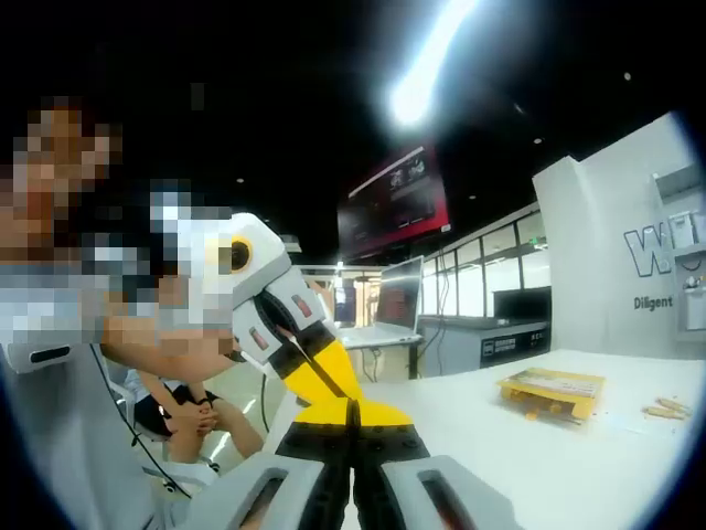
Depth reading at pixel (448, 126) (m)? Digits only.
1.81
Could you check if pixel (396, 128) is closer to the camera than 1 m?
no
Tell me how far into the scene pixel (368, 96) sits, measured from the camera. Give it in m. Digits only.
1.53
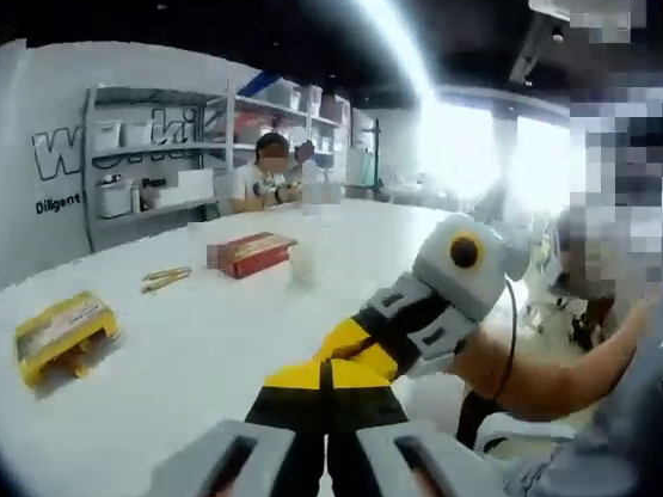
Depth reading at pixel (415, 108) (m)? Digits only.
4.49
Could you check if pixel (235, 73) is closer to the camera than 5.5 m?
yes
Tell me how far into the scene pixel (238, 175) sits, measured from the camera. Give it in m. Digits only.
1.48
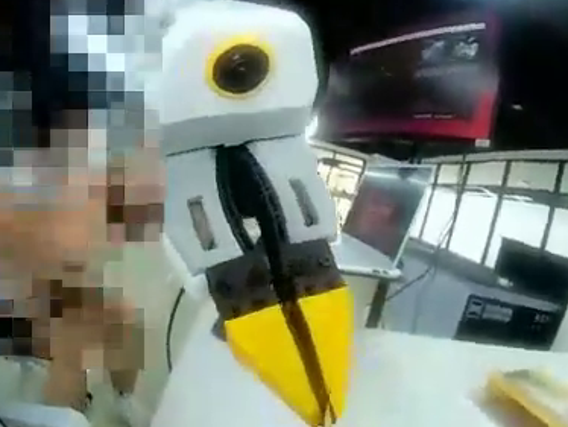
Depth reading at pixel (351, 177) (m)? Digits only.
4.50
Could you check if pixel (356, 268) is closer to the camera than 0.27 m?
no
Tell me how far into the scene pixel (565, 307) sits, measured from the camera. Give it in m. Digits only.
1.86
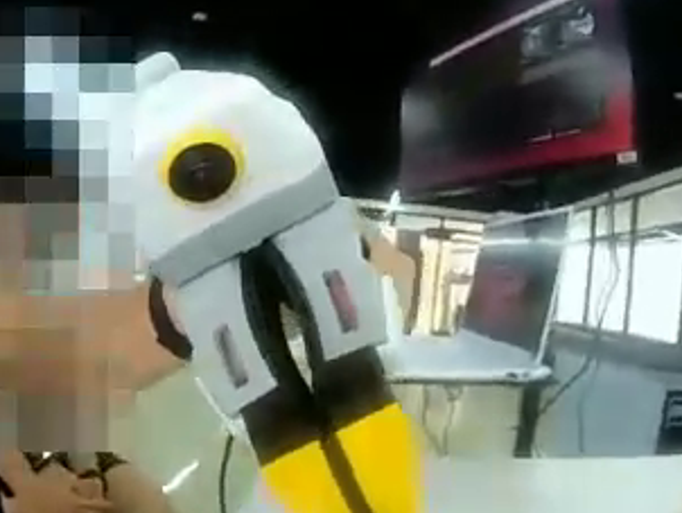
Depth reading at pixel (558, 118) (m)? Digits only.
0.66
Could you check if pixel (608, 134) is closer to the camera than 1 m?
yes
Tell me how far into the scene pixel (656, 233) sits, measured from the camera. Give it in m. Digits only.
4.16
